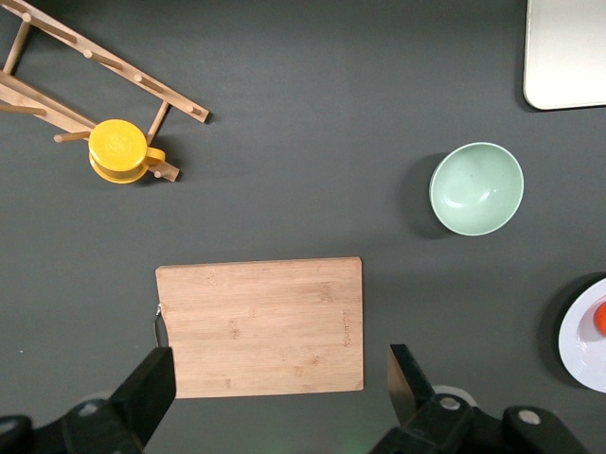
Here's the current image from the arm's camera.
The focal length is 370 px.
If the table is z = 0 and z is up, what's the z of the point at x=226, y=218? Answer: approx. 0 mm
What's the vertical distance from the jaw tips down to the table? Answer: approx. 429 mm
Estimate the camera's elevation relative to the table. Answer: approx. 576 mm
